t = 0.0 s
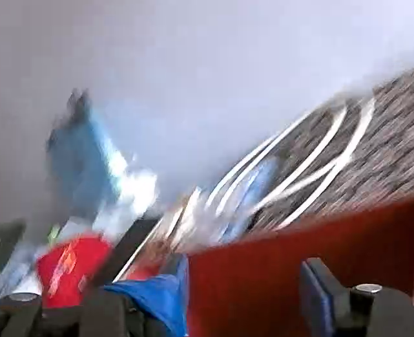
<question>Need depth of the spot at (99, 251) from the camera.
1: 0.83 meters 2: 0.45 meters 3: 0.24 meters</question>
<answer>1</answer>
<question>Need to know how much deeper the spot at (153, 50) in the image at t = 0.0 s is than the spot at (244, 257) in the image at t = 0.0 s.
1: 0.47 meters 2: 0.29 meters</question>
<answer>1</answer>
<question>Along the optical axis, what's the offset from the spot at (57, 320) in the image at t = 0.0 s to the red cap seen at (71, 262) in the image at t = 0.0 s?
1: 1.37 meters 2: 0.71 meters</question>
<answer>2</answer>
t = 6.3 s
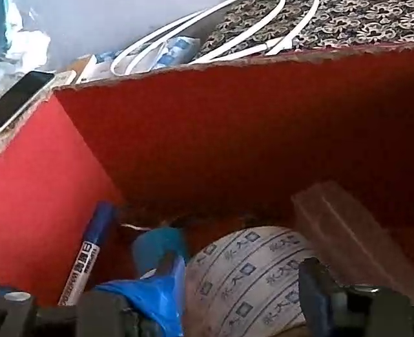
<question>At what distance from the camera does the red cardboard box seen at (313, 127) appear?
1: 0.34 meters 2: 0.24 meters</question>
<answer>2</answer>
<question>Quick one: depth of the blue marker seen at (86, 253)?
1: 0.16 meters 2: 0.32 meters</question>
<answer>2</answer>
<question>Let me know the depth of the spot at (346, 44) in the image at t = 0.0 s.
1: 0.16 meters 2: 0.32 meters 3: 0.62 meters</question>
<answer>3</answer>
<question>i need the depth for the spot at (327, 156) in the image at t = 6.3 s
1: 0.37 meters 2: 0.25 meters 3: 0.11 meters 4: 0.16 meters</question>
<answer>2</answer>
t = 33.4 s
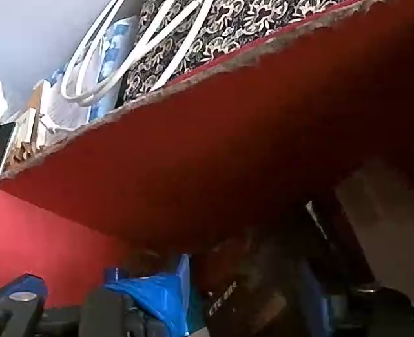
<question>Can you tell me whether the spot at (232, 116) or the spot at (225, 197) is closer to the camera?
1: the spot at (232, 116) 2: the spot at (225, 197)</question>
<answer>1</answer>
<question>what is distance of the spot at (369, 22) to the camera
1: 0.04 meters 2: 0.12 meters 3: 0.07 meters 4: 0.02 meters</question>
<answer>2</answer>
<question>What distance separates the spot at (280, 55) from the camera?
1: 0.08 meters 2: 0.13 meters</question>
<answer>2</answer>
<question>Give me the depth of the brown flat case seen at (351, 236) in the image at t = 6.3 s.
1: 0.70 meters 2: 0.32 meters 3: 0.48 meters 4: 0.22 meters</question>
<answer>4</answer>
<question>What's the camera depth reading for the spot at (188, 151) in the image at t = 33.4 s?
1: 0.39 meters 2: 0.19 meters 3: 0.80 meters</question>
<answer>2</answer>
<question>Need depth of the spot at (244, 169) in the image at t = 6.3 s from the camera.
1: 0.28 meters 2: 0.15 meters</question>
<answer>1</answer>
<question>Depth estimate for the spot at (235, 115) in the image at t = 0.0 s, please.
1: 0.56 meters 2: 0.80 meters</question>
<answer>2</answer>
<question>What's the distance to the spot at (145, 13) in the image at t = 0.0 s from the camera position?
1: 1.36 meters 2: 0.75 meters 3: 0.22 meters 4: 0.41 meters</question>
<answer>2</answer>
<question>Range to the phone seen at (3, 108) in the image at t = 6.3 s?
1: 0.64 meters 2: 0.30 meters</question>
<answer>1</answer>
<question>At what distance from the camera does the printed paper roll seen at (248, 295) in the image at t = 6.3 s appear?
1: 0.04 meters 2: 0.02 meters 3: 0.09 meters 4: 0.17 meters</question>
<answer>4</answer>
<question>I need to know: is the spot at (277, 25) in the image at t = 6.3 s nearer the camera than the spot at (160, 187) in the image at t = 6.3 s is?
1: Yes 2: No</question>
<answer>2</answer>
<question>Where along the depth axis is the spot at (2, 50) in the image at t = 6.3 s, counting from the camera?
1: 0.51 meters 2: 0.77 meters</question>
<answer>2</answer>
